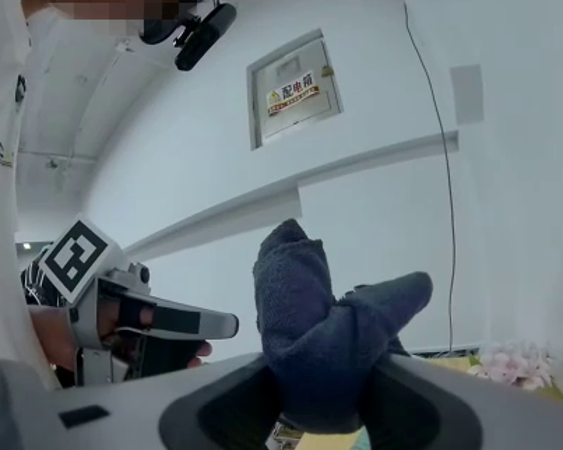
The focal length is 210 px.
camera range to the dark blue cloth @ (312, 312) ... 92mm
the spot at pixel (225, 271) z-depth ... 1348mm
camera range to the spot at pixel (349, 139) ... 765mm
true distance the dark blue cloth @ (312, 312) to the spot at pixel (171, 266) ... 1945mm
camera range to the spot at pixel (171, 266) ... 1749mm
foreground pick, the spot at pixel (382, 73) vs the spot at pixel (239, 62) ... the spot at pixel (382, 73)
